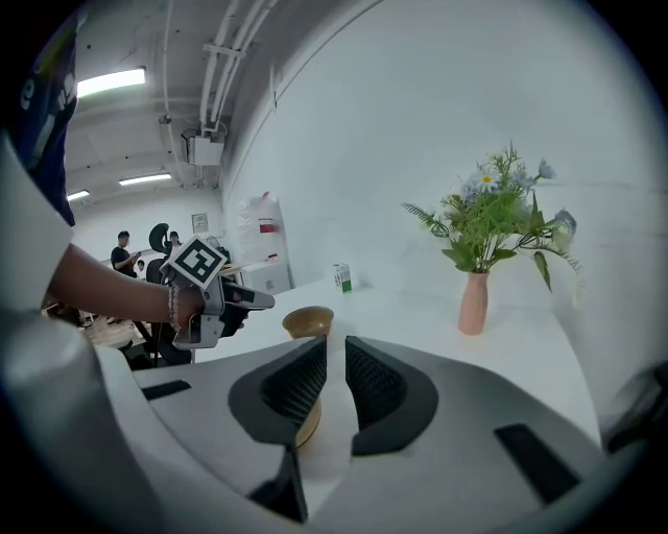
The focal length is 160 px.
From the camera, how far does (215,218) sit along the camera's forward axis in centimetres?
405.8

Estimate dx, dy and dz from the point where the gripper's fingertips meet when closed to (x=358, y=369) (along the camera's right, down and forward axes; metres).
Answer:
(0.020, 0.013, -0.020)

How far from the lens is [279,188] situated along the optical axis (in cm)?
105.0

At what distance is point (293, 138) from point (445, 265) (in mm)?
1055

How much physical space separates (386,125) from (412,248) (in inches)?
16.85

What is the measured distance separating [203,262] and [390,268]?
522 mm

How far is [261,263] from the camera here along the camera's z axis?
41.96 inches

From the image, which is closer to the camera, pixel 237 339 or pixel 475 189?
pixel 475 189

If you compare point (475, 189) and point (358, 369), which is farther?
point (475, 189)

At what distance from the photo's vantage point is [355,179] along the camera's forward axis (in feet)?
1.87

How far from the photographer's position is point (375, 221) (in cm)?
55.0

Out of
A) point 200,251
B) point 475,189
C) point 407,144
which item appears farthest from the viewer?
point 407,144

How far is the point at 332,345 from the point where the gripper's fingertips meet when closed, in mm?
236

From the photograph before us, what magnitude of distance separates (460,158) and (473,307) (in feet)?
1.22

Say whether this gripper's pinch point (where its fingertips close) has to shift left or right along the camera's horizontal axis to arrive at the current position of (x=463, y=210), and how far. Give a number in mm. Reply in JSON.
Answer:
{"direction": "right", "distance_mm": 208}

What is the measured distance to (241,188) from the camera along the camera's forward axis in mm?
1939

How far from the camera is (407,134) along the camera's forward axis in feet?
1.26

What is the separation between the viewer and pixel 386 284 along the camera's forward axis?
57.0 cm

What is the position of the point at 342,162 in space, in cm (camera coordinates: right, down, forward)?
(2.3, -41.9, 59.2)

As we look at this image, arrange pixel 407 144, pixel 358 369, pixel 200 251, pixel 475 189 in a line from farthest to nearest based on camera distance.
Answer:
pixel 407 144 → pixel 200 251 → pixel 475 189 → pixel 358 369

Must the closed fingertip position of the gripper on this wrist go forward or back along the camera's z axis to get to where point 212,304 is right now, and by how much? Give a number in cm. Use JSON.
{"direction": "forward", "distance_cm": 7.6}

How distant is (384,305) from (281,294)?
0.44 metres

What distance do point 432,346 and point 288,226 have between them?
1.03 metres

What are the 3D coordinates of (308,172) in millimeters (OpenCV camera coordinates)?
(-155, -484, 772)

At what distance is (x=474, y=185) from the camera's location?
166 millimetres

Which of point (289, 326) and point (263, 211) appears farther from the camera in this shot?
point (263, 211)

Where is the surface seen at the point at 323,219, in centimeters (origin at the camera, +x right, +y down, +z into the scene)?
(-7.1, -21.3, 76.0)
